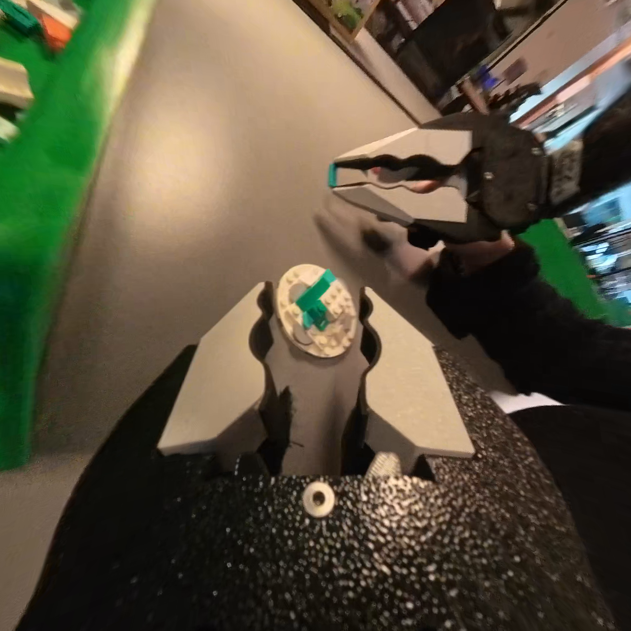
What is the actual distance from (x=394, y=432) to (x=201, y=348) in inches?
2.61

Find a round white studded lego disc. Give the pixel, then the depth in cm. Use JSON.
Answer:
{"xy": [315, 310], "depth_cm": 15.6}

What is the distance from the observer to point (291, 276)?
170mm

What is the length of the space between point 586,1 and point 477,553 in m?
7.084

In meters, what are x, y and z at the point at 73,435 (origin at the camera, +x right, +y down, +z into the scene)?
(-0.081, 0.040, 0.089)

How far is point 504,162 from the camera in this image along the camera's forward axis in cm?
19.7

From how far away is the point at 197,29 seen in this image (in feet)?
0.637

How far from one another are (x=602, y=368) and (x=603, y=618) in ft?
1.191

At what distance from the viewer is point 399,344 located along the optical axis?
0.307 feet

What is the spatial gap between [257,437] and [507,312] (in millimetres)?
325

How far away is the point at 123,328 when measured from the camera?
4.24 inches

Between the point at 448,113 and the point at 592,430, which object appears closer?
the point at 592,430

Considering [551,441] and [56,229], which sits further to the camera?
[551,441]

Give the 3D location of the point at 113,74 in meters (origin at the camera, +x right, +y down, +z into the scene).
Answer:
(-0.051, -0.061, 0.067)

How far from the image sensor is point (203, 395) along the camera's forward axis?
7.4cm

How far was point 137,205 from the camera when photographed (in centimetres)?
12.7

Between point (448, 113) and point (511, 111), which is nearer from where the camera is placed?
point (511, 111)

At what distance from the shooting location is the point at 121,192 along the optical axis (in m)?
0.124
